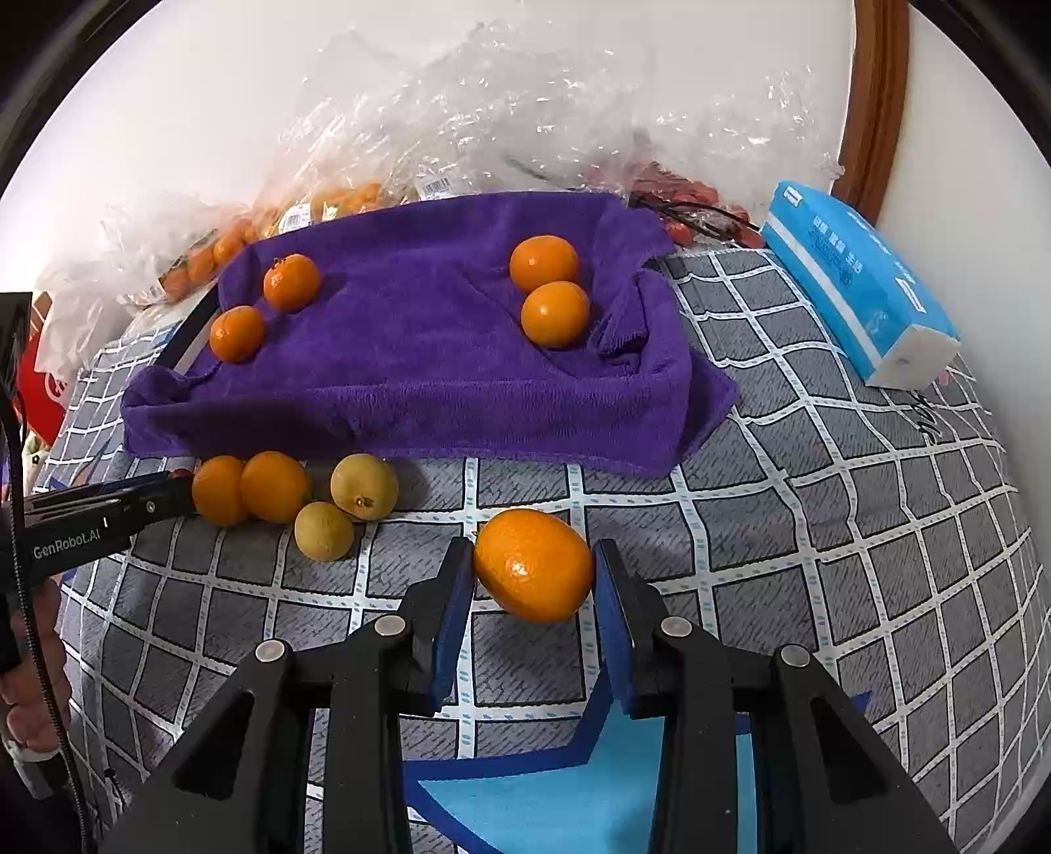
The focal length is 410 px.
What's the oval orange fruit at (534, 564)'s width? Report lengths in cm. 3.4 centimeters
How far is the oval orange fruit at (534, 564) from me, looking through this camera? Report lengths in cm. 10.0 centimeters
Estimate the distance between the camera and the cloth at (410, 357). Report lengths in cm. 20.3 centimeters
